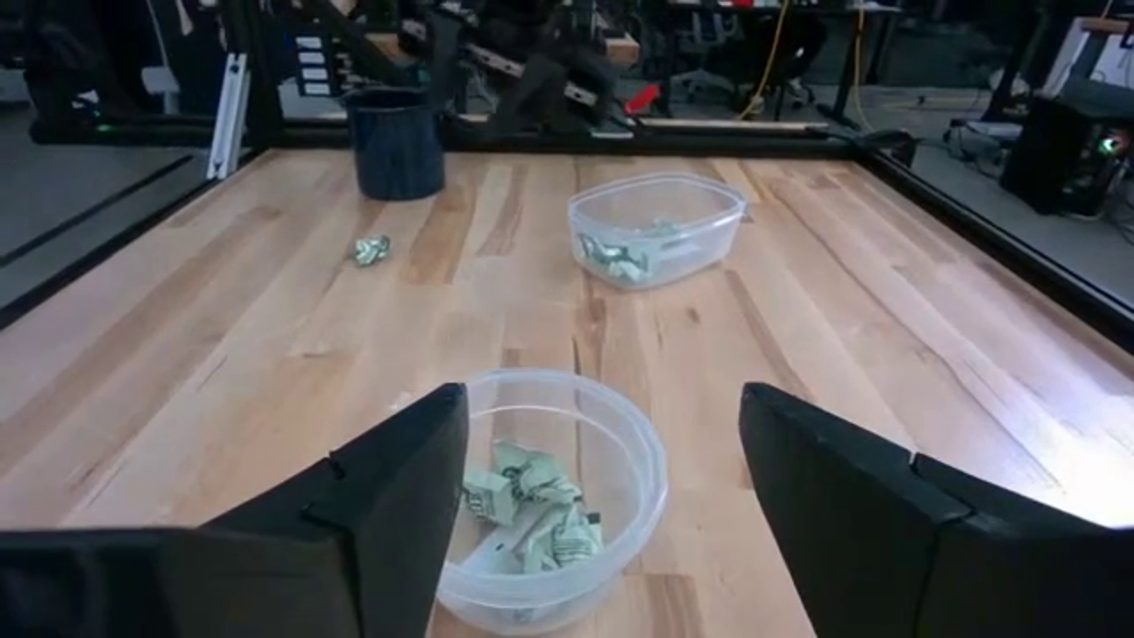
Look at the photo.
width of the black cup in scene ... 77 millimetres
